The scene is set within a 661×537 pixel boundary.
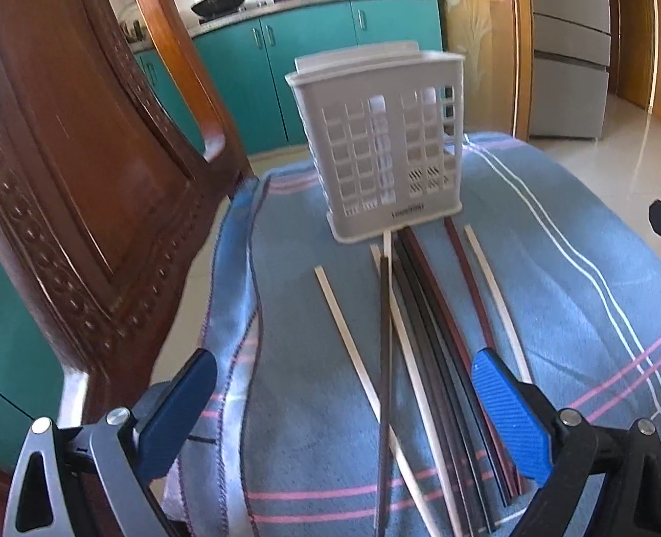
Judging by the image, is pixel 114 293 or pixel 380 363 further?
pixel 380 363

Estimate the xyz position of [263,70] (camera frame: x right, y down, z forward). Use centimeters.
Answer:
(-32.9, -94.1, 126.6)

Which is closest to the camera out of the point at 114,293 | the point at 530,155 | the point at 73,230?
the point at 73,230

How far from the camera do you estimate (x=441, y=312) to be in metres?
0.224

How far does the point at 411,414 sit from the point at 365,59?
0.303 m

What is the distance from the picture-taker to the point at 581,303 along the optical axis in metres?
0.191

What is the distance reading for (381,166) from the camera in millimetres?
265

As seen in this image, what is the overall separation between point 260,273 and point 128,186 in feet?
0.471

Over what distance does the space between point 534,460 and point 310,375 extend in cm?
16.5

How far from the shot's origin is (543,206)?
0.918ft

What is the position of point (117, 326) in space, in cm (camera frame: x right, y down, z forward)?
(-11.9, 3.2, 14.4)

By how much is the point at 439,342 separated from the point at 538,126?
1.772 m

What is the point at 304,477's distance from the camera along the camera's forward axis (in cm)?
15.2

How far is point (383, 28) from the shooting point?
1.165m

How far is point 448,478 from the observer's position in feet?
0.441

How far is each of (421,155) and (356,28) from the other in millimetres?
1363

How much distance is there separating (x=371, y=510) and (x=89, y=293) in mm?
188

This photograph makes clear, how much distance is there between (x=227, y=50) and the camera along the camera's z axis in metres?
1.170

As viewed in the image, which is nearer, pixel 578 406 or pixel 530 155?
pixel 578 406

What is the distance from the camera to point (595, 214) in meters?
0.244

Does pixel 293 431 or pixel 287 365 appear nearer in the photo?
pixel 293 431

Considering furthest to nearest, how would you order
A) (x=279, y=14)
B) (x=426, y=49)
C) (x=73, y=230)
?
(x=426, y=49) → (x=279, y=14) → (x=73, y=230)

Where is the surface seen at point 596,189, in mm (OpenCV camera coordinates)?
(1235, -368, 1041)
